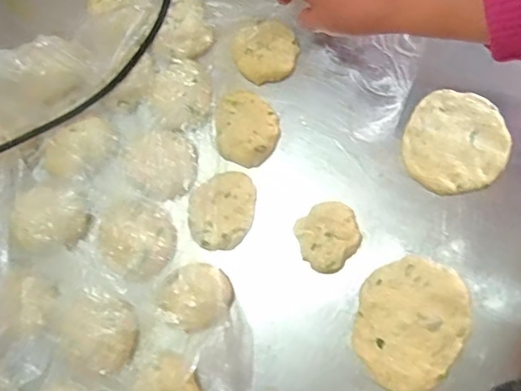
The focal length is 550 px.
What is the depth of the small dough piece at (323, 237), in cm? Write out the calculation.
Edges: (316, 204), (338, 271)
Real span ≈ 6.5 cm
Span in pixels = √((338 - 316)² + (271 - 204)²) = 71 px
Depth = focal length × real span / span in pixels = 550 × 6.5 / 71 = 50.4 cm
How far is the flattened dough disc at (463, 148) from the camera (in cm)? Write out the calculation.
Edges: (400, 143), (512, 143)
Real span ≈ 10.8 cm
Span in pixels = 512 - 400 = 112 px
Depth = focal length × real span / span in pixels = 550 × 10.8 / 112 = 53.0 cm
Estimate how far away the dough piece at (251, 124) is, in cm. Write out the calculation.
Edges: (247, 90), (247, 168)
Real span ≈ 7.7 cm
Span in pixels = 168 - 90 = 78 px
Depth = focal length × real span / span in pixels = 550 × 7.7 / 78 = 54.3 cm
